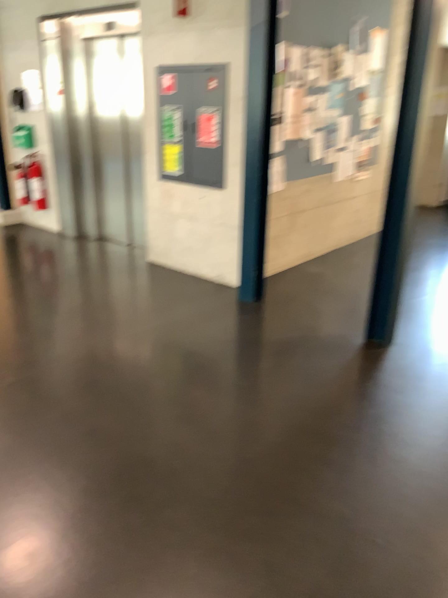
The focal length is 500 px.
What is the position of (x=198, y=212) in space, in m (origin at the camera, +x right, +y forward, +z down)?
(-0.22, 4.50, -0.72)

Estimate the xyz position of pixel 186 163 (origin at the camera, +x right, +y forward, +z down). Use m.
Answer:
(-0.32, 4.44, -1.14)

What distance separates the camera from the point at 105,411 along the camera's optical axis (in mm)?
2604

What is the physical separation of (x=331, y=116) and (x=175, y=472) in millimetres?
3950

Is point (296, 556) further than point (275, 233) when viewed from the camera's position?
No

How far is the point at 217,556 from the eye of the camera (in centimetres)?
179

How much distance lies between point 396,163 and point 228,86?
1557 mm

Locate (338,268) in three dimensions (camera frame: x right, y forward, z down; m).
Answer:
(1.13, 4.91, -0.23)

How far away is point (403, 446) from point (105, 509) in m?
1.40

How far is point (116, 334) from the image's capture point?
347cm

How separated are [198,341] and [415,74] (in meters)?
2.11

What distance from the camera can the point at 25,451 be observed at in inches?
90.1

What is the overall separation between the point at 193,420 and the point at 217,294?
1.81 m

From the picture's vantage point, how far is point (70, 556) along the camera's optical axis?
70.2 inches

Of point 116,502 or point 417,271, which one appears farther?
point 417,271

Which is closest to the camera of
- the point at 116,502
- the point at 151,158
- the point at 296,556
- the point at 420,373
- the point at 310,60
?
the point at 296,556

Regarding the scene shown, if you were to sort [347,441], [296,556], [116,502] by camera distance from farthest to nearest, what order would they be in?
[347,441]
[116,502]
[296,556]

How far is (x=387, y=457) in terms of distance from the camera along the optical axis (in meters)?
2.31

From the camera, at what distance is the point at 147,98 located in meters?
4.59

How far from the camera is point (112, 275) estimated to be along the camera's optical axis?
462 cm

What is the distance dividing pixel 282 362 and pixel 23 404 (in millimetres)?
1516

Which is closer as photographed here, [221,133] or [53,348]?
[53,348]

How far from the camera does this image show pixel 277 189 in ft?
14.5
